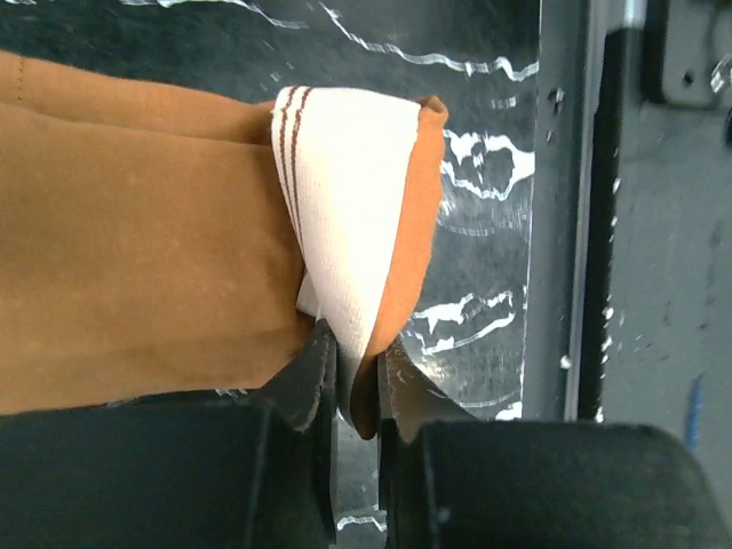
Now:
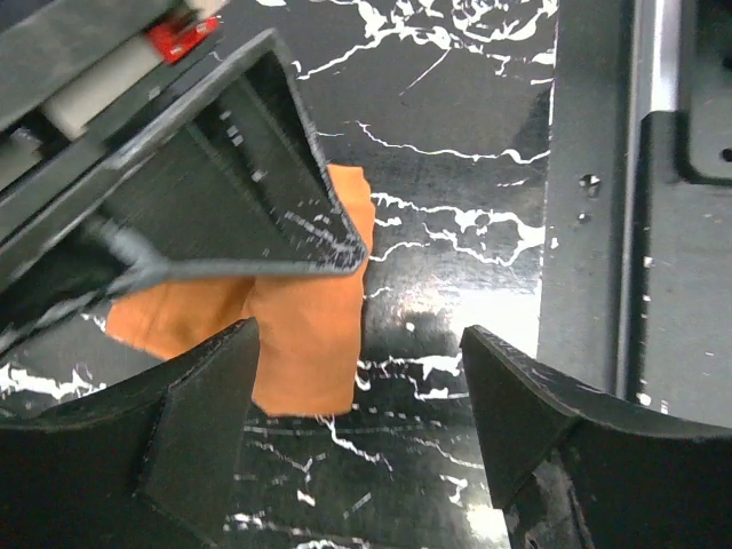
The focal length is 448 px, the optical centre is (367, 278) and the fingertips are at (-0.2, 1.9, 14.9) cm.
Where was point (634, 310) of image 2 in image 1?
[591, 233]
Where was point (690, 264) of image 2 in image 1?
[646, 186]
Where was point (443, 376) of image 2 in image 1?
[448, 326]
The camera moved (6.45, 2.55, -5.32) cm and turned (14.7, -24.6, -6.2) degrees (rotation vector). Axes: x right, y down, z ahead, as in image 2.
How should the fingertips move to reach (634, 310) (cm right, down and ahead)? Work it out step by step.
In image 1: (591, 233)
Lens distortion: small
Corrected for the turn = (591, 233) rotated by (-14.7, 24.6, 6.2) degrees = (931, 406)
Parallax in x = 931 - 634 = 297 px
Pixels from centre = 931 - 367 = 564 px
Depth = (focal length * move right - pixels from centre * move ahead) / parallax = (448 * 6.45 - 564 * (-5.32)) / 297 = (2889.6 - (-3000.48)) / 297 = 5890.08 / 297 = 19.8 cm
Right of the camera = (x - centre x) * depth / focal length = (634 - 367) * 19.8 / 448 = 11.8 cm
Down from the camera = (y - centre y) * depth / focal length = (310 - 278) * 19.8 / 448 = 1.4 cm
Offset = (right, down, depth) - fingertips = (11.8, 1.4, 19.8) - (-0.2, 1.9, 14.9) = (12.0, -0.5, 4.9) cm
If I closed now, would that point be between the fingertips? no
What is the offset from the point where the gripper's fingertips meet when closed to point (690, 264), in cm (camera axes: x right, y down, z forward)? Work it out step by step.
In image 1: (646, 186)
Lens distortion: small
Corrected for the turn = (646, 186) rotated by (-14.7, 24.6, 6.2) degrees = (1042, 347)
Parallax in x = 1042 - 690 = 352 px
Pixels from centre = 1042 - 367 = 675 px
Depth = (focal length * move right - pixels from centre * move ahead) / parallax = (448 * 6.45 - 675 * (-5.32)) / 352 = (2889.6 - (-3591)) / 352 = 6480.6 / 352 = 18.4 cm
Right of the camera ~ 13.5 cm
Down from the camera ~ -0.6 cm
Offset = (right, down, depth) - fingertips = (13.5, -0.6, 18.4) - (-0.2, 1.9, 14.9) = (13.7, -2.5, 3.5) cm
If I closed now, would that point be between the fingertips? no
